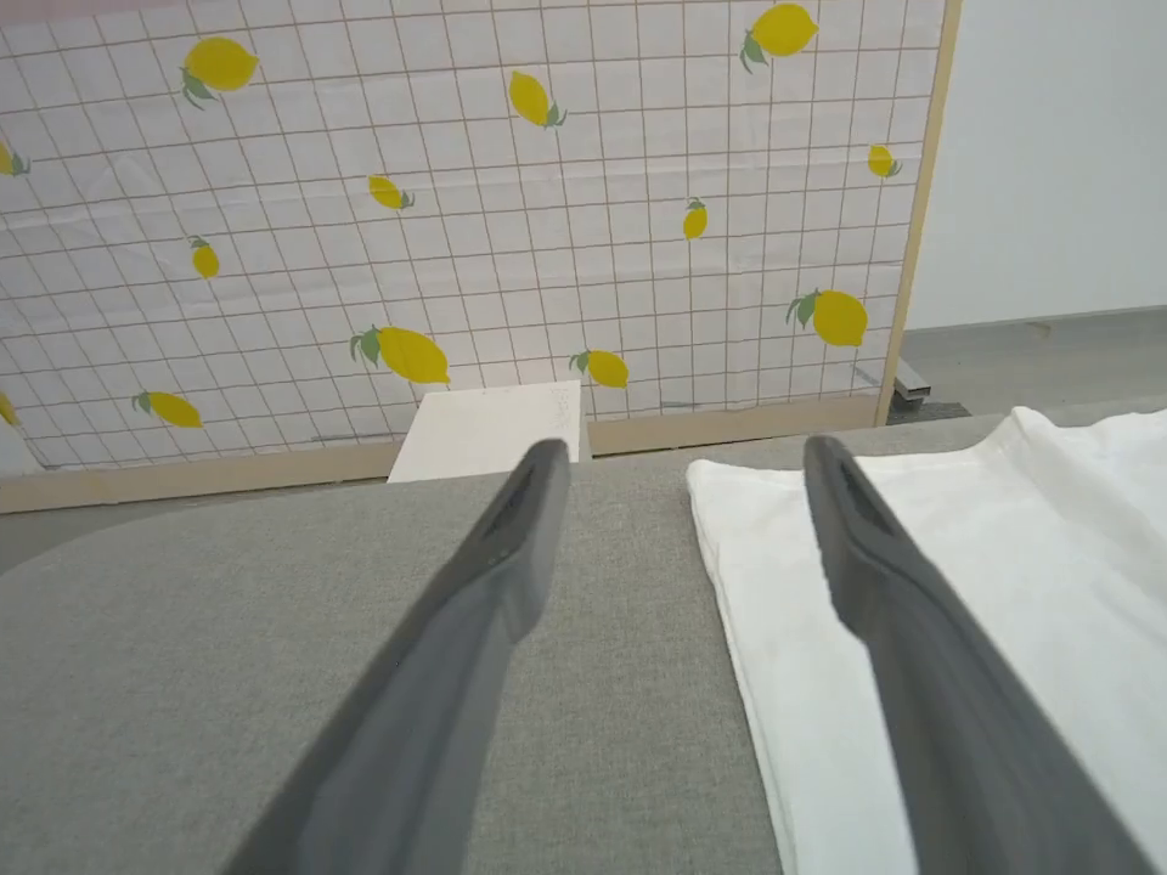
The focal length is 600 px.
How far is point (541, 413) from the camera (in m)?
0.787
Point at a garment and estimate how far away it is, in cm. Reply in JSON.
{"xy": [1101, 608], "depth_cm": 23.8}
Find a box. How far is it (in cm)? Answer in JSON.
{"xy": [488, 430], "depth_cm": 76.5}
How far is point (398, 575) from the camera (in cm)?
28.0
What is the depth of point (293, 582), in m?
0.282
